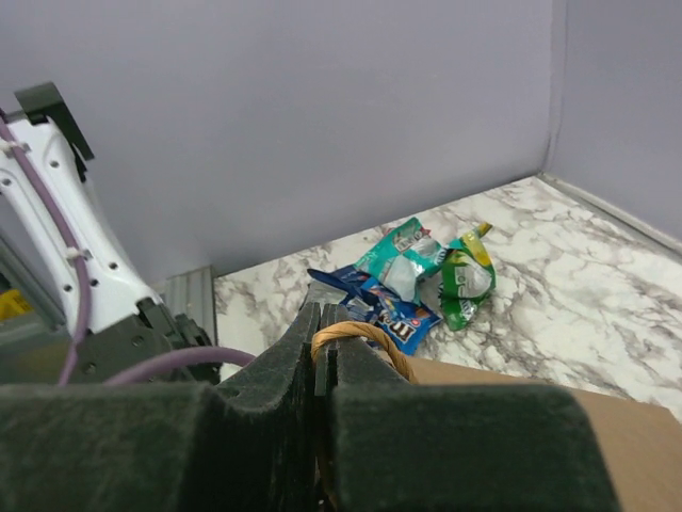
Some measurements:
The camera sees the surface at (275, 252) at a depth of 85.7 centimetres.
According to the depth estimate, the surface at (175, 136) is 68.6 centimetres from the camera.
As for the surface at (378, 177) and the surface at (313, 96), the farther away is the surface at (378, 177).
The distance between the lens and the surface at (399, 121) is 77.5 centimetres.
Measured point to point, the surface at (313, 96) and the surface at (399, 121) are 16.8 centimetres apart.
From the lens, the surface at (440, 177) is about 86.5 centimetres away.
